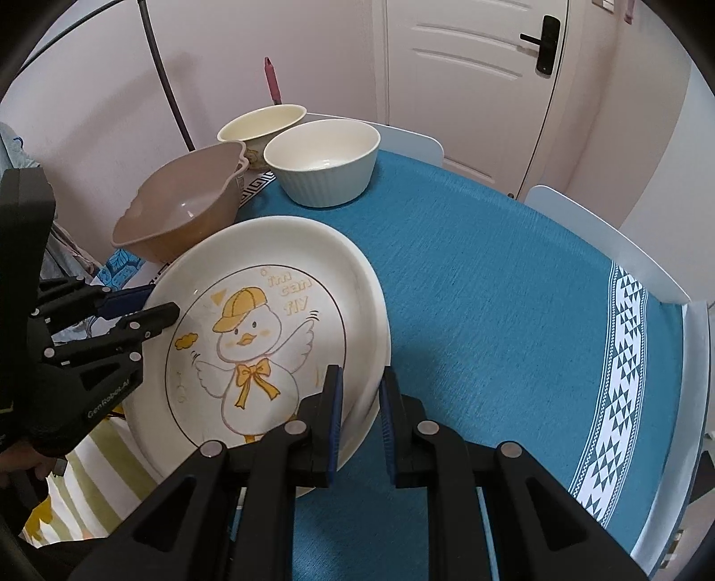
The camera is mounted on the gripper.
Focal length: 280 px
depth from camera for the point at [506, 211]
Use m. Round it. about 0.24 meters
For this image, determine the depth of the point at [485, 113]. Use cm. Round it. about 88 centimeters
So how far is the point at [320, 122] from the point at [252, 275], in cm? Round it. about 20 centimeters
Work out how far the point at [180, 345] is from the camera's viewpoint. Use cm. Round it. about 16 centimeters
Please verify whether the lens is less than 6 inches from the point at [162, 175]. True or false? false
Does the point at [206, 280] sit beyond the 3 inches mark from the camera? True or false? true
